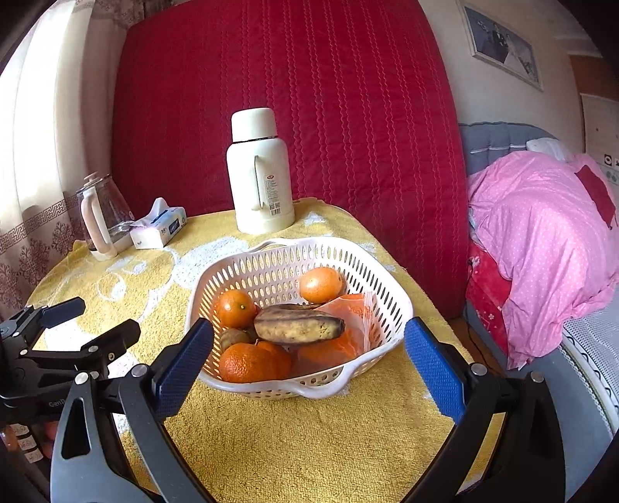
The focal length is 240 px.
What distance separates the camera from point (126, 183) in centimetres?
91.0

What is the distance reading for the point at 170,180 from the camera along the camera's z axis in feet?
3.02

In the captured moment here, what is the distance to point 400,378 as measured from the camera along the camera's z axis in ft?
0.58

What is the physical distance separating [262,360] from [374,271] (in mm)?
126

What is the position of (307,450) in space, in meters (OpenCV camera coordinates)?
(0.000, 0.142, 0.128)

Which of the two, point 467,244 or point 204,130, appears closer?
point 204,130

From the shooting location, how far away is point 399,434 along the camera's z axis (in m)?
0.13

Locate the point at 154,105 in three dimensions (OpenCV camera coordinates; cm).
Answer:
(-74.0, -72.0, 80.8)

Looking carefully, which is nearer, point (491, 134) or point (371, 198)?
point (371, 198)

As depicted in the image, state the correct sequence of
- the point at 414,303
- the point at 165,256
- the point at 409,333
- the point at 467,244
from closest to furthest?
the point at 409,333 < the point at 414,303 < the point at 165,256 < the point at 467,244

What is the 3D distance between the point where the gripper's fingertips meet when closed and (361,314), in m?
0.07

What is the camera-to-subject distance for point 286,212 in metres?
0.48

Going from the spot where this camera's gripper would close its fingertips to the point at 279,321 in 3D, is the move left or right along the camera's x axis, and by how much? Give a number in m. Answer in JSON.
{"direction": "left", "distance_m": 0.020}

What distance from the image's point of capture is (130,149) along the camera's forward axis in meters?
0.86

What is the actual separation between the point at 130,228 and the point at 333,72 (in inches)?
39.09

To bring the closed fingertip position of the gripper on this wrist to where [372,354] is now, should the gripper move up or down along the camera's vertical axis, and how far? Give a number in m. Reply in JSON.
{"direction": "down", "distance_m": 0.022}

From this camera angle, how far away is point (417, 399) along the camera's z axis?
0.515ft

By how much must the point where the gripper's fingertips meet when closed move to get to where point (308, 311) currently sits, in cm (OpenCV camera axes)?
(0.0, 0.4, 3.6)

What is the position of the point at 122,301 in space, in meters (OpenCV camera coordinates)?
(-0.294, 0.077, 0.292)

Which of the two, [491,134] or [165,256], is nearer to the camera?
[165,256]

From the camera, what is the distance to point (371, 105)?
2.835 feet

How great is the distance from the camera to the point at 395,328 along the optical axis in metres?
0.17

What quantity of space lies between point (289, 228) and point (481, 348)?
1090 millimetres

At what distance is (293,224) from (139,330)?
394 mm

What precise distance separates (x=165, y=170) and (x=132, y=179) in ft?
0.71

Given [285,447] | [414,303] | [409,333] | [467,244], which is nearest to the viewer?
[409,333]

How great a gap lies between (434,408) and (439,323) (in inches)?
4.29
